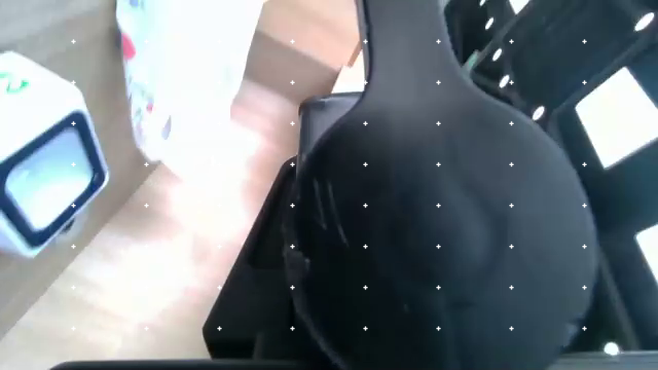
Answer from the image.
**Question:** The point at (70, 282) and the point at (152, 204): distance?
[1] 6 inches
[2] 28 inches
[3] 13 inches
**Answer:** 1

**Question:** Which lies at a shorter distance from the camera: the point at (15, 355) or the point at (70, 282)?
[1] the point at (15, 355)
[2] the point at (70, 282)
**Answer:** 1

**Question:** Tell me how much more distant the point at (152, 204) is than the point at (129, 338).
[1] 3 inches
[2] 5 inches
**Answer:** 2

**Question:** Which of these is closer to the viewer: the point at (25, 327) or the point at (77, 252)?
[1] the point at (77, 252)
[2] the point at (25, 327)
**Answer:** 2

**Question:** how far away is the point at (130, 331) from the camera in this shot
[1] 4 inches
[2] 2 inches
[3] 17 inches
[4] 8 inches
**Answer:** 3

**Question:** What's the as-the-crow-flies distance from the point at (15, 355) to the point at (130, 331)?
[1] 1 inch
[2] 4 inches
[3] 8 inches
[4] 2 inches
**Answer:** 2

